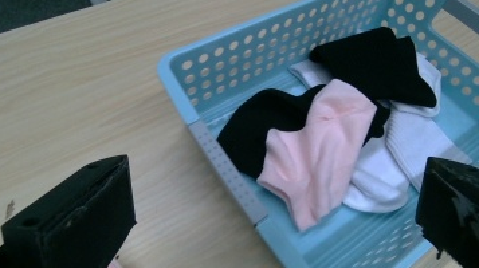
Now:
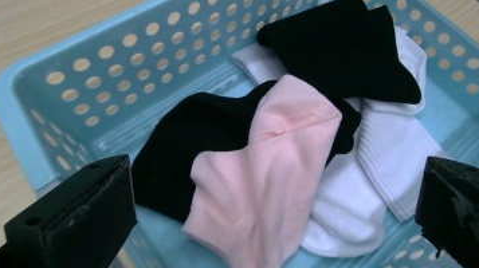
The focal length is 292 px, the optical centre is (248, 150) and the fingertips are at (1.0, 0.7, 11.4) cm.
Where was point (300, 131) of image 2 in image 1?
[346, 117]
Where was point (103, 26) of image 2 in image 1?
[223, 33]
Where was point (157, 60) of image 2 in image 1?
[244, 63]
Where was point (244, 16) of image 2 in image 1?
[304, 38]
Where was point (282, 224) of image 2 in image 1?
[331, 181]
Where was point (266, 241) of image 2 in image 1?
[319, 192]
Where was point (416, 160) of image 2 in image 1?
[433, 149]
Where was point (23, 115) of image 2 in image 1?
[177, 82]
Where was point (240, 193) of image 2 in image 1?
[299, 160]
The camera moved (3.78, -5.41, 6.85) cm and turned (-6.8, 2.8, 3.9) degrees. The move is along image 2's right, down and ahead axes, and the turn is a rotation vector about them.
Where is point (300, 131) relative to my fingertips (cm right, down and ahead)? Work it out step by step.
In image 1: (346, 117)
Lens distortion: small
Corrected for the turn = (346, 117) rotated by (6.8, -2.8, -3.9) degrees = (329, 76)
Shift in y = 76 - 131 = -55 px
Pixels from centre = 76 - 150 = -74 px
Depth = (focal length * move down - pixels from centre * move ahead) / shift = (292 * (-5.41) - (-74) * 6.85) / (-55) = (-1579.72 - (-506.9)) / (-55) = -1072.82 / (-55) = 19.5 cm
Right of the camera = (x - centre x) * depth / focal length = (300 - 248) * 19.5 / 292 = 3.5 cm
Down from the camera = (y - centre y) * depth / focal length = (131 - 150) * 19.5 / 292 = -1.3 cm
From the fingertips = (right, down, depth) - fingertips = (3.5, -1.3, 19.5) - (1.0, 0.7, 11.4) = (2.5, -2.0, 8.1) cm
Would the fingertips close on that exact spot? no
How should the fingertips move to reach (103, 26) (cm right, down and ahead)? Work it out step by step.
In image 1: (223, 33)
Lens distortion: small
Corrected for the turn = (223, 33) rotated by (6.8, -2.8, -3.9) degrees = (197, -8)
Shift in x = 197 - 103 = 94 px
Pixels from centre = 197 - 248 = -51 px
Depth = (focal length * move right - pixels from centre * move ahead) / shift = (292 * 3.78 - (-51) * 6.85) / 94 = (1103.76 - (-349.35)) / 94 = 1453.11 / 94 = 15.5 cm
Right of the camera = (x - centre x) * depth / focal length = (103 - 248) * 15.5 / 292 = -7.7 cm
Down from the camera = (y - centre y) * depth / focal length = (26 - 150) * 15.5 / 292 = -6.6 cm
From the fingertips = (right, down, depth) - fingertips = (-7.7, -6.6, 15.5) - (1.0, 0.7, 11.4) = (-8.7, -7.3, 4.1) cm
Would the fingertips close on that exact spot? no
